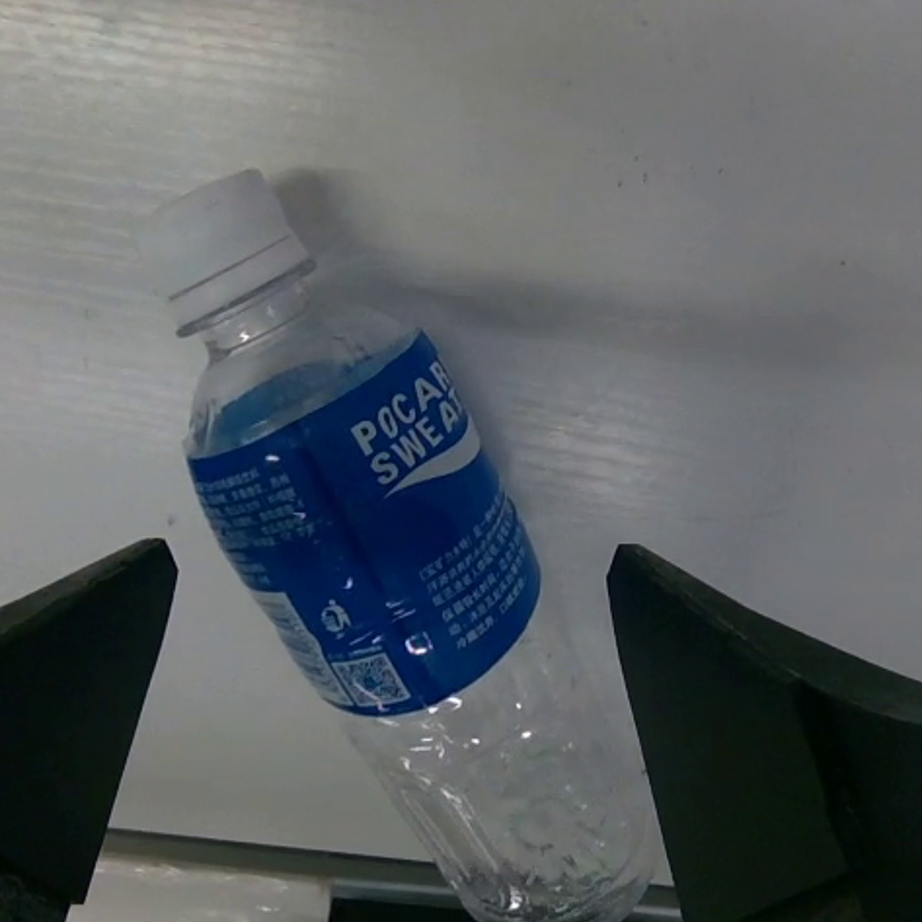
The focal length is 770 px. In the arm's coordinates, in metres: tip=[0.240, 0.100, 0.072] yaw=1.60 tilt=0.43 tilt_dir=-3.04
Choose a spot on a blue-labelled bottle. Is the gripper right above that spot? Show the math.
Blue-labelled bottle: at (363, 515)
Spot straight below the gripper: (387, 558)
Error right in the picture ~ -0.004 m
Error up in the picture ~ 0.008 m
Picture right, in the arm's axes = (cos(yaw), sin(yaw)) = (cos(1.60), sin(1.60)) = (-0.029, 1.000)
Picture up, in the arm's axes = (-sin(yaw), cos(yaw)) = (-1.000, -0.029)
Move = error right * picture right + error up * picture up = -0.004 * (-0.029, 1.000) + 0.008 * (-1.000, -0.029) = (-0.008, -0.004) m
New position = tip + move = (0.240, 0.100) + (-0.008, -0.004) = (0.232, 0.096) m
Distance to move = sqrt((-0.008)**2 + (-0.004)**2) = 0.009 m
Lined up (within 0.02 m)? 0.009 < 0.02, so yes
